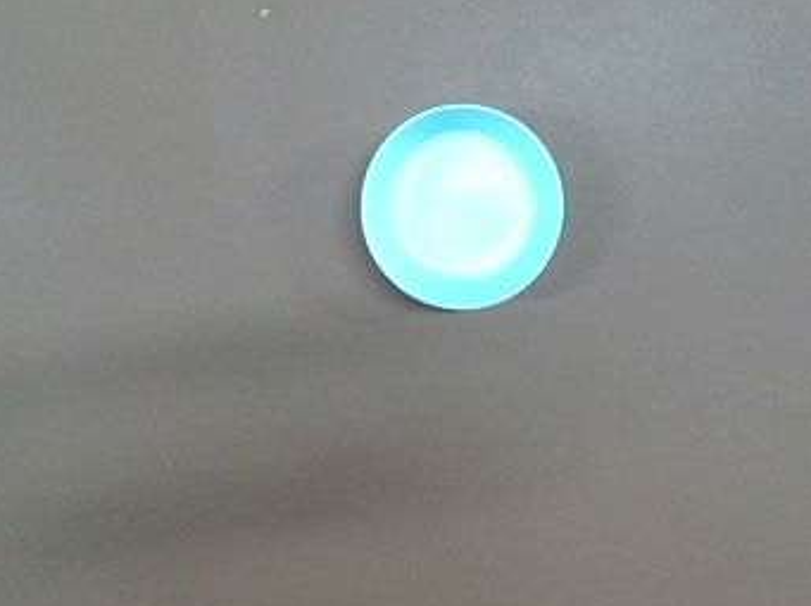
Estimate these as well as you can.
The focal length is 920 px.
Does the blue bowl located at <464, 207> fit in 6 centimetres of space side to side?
No
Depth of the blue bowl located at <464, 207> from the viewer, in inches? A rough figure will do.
The blue bowl located at <464, 207> appears at a camera distance of 23 inches.
